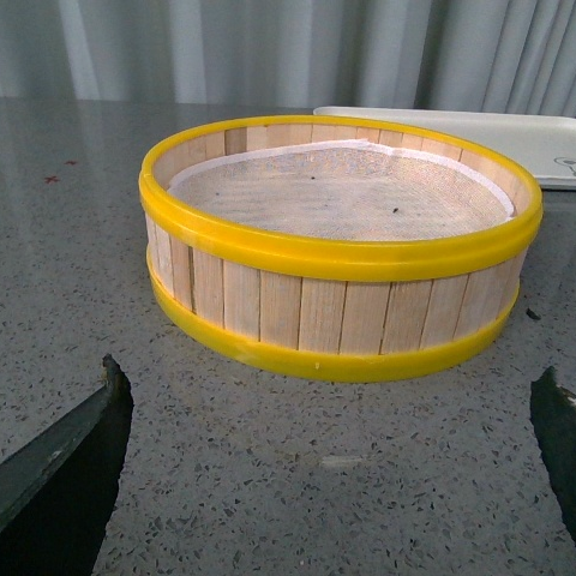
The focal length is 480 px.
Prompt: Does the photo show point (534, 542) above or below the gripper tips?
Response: Below

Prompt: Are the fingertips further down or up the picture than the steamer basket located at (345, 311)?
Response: Down

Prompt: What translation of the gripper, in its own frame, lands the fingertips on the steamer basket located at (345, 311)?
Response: Right: 0.016 metres, down: 0.033 metres, forward: 0.087 metres

